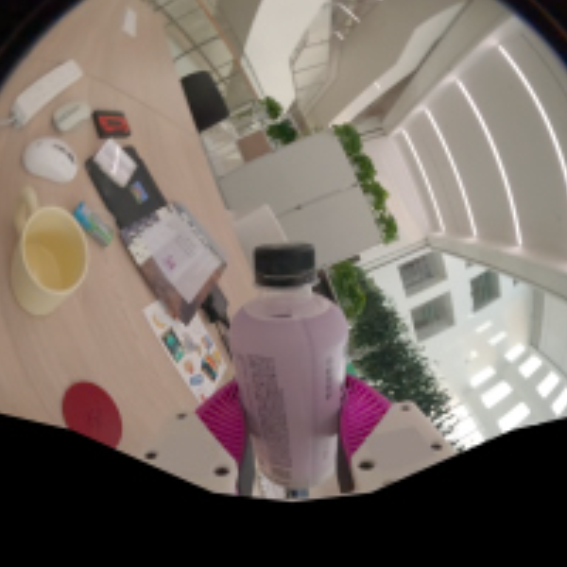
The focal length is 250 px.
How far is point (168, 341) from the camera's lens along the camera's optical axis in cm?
38.5

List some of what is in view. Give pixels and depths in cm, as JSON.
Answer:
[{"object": "bottle", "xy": [287, 358], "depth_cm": 9.0}, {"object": "black cap", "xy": [282, 262], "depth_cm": 9.4}]

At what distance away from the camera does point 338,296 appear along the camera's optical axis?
3195 mm

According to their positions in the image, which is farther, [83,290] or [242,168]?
[242,168]

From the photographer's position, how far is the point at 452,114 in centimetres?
274.3

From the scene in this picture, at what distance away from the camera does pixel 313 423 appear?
10.0 centimetres

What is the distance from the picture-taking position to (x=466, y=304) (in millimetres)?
4605

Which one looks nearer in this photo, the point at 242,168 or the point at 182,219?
the point at 182,219

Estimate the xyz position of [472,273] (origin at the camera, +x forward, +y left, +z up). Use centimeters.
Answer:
(461.0, -446.0, 20.1)

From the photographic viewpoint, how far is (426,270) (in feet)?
18.25

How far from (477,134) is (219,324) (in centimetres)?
439.2

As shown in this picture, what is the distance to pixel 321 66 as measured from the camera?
3.39 metres

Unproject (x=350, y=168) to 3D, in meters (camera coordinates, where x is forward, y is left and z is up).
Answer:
(2.625, -0.777, 1.352)

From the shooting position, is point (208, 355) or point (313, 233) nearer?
point (208, 355)

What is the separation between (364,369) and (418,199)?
15.782 feet

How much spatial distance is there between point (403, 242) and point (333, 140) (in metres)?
4.33

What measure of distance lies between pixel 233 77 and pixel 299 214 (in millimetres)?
3276

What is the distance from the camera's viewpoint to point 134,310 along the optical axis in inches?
13.11
